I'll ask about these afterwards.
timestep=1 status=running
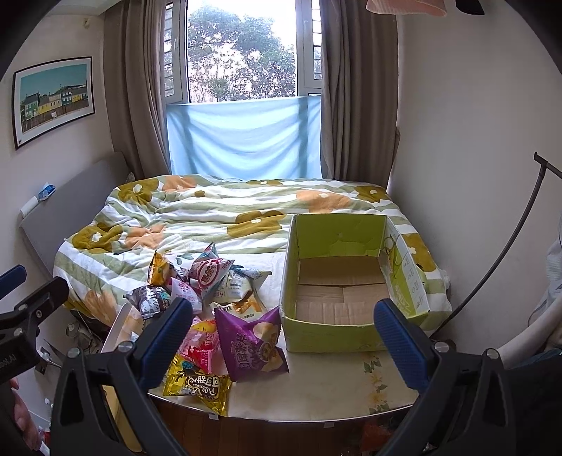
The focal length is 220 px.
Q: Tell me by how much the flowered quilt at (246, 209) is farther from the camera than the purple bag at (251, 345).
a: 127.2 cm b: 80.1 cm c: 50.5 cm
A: b
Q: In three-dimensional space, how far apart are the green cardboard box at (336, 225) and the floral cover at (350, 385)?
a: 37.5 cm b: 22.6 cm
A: a
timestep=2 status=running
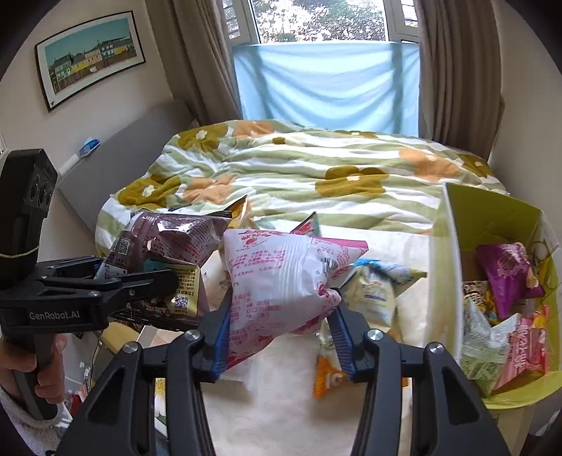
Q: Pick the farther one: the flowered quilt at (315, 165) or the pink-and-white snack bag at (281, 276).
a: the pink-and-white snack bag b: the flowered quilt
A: b
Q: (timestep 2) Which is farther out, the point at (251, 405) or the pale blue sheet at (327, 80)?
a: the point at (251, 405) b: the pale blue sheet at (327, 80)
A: b
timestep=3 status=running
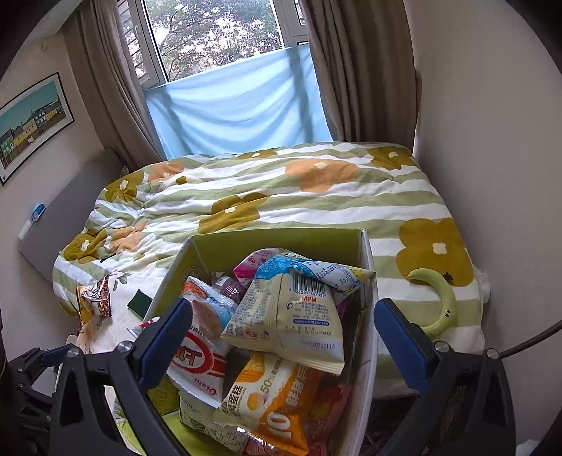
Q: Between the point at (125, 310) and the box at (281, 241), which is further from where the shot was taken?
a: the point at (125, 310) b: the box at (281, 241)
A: a
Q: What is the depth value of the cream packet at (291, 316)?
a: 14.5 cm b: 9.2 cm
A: a
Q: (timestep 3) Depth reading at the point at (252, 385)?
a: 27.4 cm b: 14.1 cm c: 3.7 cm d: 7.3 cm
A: b
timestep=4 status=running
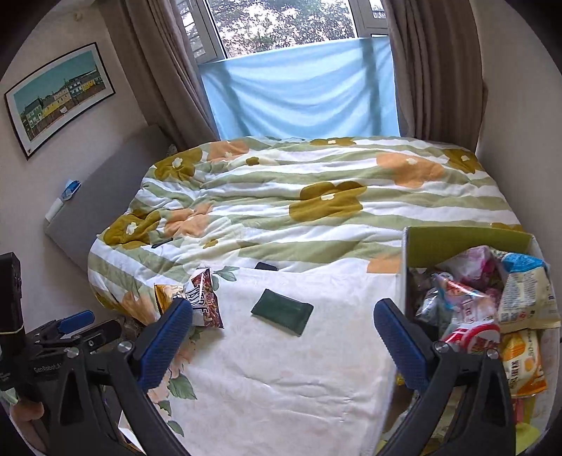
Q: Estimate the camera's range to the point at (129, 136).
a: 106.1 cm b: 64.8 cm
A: a
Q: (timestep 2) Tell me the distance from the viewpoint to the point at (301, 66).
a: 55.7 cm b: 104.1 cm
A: b
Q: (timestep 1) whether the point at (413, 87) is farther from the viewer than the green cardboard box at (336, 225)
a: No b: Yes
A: b
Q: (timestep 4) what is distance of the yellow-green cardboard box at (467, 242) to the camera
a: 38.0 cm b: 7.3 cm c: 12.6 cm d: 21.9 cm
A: d
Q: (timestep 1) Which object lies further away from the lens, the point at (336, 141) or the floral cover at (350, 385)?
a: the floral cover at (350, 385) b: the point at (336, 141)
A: b
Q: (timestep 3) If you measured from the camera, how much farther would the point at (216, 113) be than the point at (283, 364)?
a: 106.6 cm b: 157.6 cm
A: a
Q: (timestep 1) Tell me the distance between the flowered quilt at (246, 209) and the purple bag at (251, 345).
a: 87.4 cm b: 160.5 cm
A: a
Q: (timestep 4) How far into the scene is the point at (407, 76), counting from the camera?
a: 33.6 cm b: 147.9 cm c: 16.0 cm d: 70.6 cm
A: d
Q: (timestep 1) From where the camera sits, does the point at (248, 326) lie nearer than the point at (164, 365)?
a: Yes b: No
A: b
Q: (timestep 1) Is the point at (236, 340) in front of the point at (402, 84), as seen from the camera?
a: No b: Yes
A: b
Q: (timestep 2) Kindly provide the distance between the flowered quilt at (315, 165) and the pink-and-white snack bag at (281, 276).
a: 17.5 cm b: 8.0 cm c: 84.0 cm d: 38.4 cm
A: c
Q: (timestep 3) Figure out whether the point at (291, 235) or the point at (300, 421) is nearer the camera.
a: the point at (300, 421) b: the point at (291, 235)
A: a
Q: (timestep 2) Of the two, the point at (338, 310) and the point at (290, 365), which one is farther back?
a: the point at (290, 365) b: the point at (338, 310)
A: a
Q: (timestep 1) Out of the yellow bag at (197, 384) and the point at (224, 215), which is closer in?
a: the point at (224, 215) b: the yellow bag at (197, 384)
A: b
